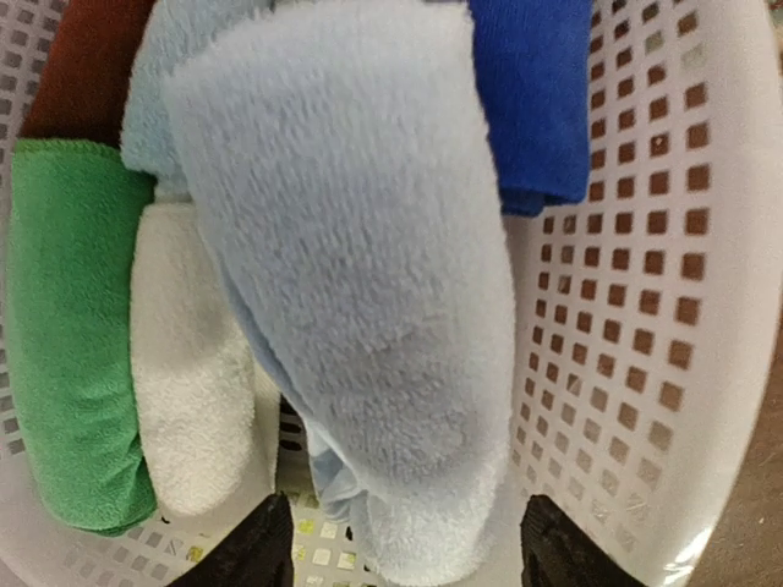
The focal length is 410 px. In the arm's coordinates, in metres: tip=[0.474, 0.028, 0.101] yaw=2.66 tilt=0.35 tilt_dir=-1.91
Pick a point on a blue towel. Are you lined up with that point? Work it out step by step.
Blue towel: at (531, 43)
Where the gripper would land: (407, 507)
Offset right in the image ≈ 0.034 m
Offset up in the image ≈ 0.126 m
Image right, in the arm's axes = (cos(yaw), sin(yaw)) = (cos(2.66), sin(2.66)) = (-0.886, 0.463)
Image up, in the arm's axes = (-sin(yaw), cos(yaw)) = (-0.463, -0.886)
Move = offset right * image right + offset up * image up = 0.034 * (-0.886, 0.463) + 0.126 * (-0.463, -0.886) = (-0.088, -0.096) m
Target = tip + move = (0.474, 0.028) + (-0.088, -0.096) = (0.386, -0.068) m
Distance to move = sqrt((-0.088)^2 + (-0.096)^2) = 0.130 m
Lined up (within 0.02 m)? 0.130 >= 0.02, so no
